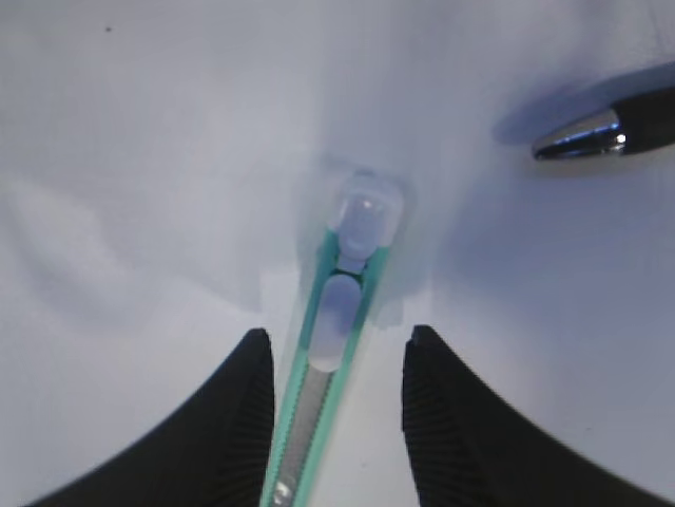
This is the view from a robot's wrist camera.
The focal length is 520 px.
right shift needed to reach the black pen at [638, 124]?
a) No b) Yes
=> b
